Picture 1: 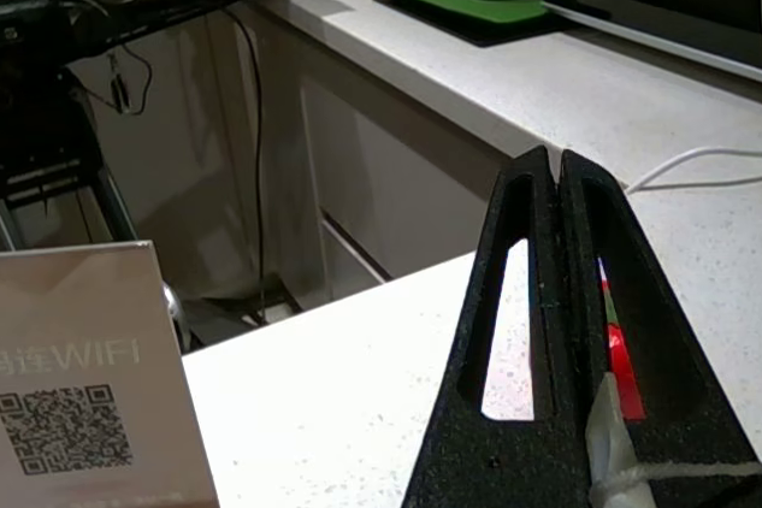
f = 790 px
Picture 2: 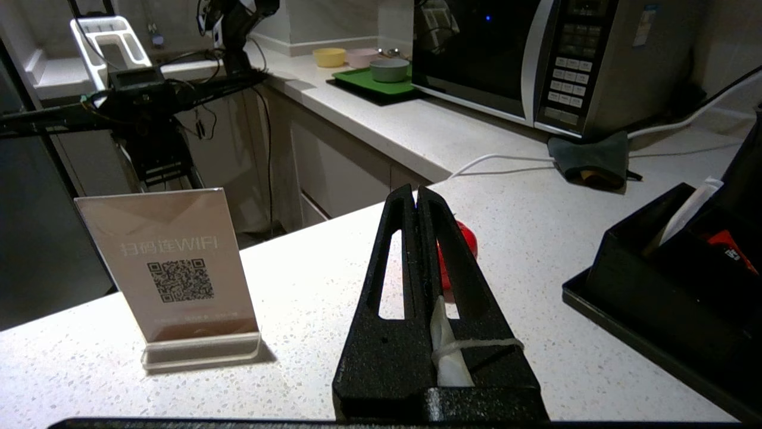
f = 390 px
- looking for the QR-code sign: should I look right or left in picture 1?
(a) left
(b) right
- (a)
